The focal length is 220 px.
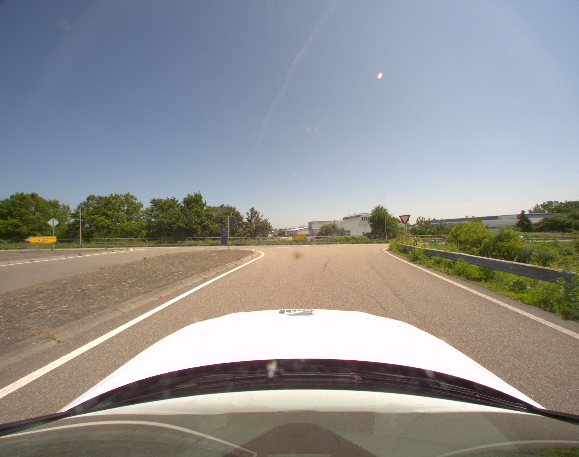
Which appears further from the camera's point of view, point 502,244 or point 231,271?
point 502,244

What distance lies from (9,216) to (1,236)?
3.25 meters

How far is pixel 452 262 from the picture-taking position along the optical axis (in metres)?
8.58

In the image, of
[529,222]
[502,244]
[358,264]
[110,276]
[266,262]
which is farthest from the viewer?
[529,222]

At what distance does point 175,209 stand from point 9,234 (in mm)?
23557

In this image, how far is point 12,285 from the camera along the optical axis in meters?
6.41

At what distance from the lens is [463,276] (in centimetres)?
663

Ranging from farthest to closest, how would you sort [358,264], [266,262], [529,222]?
[529,222]
[266,262]
[358,264]

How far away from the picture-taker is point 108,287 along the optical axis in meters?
5.48

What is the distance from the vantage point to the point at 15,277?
7.64 metres

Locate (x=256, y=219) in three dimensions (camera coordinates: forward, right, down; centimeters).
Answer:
(4159, -705, -140)

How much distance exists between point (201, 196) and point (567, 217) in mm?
88021

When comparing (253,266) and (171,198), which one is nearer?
(253,266)

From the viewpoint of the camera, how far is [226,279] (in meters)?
6.95

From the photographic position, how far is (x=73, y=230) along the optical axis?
3467cm

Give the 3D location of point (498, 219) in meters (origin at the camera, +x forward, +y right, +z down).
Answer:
(74.73, 70.83, -2.75)

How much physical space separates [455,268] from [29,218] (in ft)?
177

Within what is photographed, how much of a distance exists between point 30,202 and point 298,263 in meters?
49.6

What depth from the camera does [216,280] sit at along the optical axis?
22.3 feet

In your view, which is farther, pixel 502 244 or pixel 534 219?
pixel 534 219

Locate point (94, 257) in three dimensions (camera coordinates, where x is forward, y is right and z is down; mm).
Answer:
(14214, -13041, 1949)

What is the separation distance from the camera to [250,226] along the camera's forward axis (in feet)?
125

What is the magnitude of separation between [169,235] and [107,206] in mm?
11720
